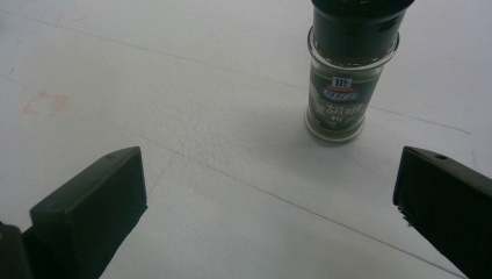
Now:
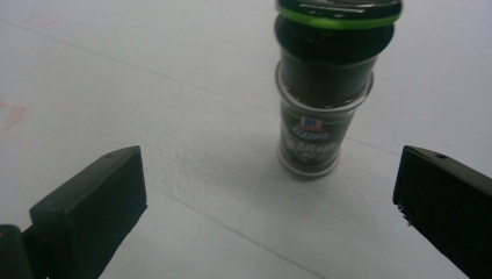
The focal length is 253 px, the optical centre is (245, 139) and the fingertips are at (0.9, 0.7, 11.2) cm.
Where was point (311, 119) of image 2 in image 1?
[342, 78]
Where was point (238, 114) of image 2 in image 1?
[264, 90]
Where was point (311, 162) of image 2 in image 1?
[339, 125]
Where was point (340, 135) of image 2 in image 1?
[368, 95]
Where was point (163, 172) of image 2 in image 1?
[198, 146]
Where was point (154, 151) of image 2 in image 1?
[189, 128]
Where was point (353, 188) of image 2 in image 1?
[378, 151]
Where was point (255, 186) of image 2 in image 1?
[285, 153]
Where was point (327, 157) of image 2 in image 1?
[354, 120]
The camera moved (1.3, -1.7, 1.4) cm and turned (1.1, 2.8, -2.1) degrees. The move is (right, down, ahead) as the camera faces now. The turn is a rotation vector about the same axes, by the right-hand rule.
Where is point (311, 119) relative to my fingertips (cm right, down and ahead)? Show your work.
Same point in image 1: (342, 78)
Lens distortion: small
Corrected for the turn = (342, 78) rotated by (-1.1, -2.8, 2.1) degrees = (330, 87)
Shift in y = 87 - 119 = -32 px
Pixels from centre = 87 - 139 = -52 px
Depth = (focal length * move down - pixels from centre * move ahead) / shift = (253 * (-1.7) - (-52) * 1.4) / (-32) = (-430.1 - (-72.8)) / (-32) = -357.3 / (-32) = 11.2 cm
Right of the camera = (x - centre x) * depth / focal length = (311 - 245) * 11.2 / 253 = 2.9 cm
Down from the camera = (y - centre y) * depth / focal length = (119 - 139) * 11.2 / 253 = -0.9 cm
Offset = (right, down, depth) - fingertips = (2.9, -0.9, 11.2) - (0.9, 0.7, 11.2) = (2.0, -1.6, 0.0) cm
Would closing now pinch that exact spot? maybe
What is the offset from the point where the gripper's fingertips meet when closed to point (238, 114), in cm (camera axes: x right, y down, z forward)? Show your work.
Same point in image 1: (264, 90)
Lens distortion: small
Corrected for the turn = (264, 90) rotated by (-1.1, -2.8, 2.1) degrees = (253, 96)
Shift in y = 96 - 114 = -18 px
Pixels from centre = 96 - 139 = -43 px
Depth = (focal length * move down - pixels from centre * move ahead) / shift = (253 * (-1.7) - (-43) * 1.4) / (-18) = (-430.1 - (-60.2)) / (-18) = -369.9 / (-18) = 20.5 cm
Right of the camera = (x - centre x) * depth / focal length = (238 - 245) * 20.5 / 253 = -0.6 cm
Down from the camera = (y - centre y) * depth / focal length = (114 - 139) * 20.5 / 253 = -2.0 cm
Offset = (right, down, depth) - fingertips = (-0.6, -2.0, 20.5) - (0.9, 0.7, 11.2) = (-1.5, -2.7, 9.3) cm
Would closing now pinch that exact spot? no
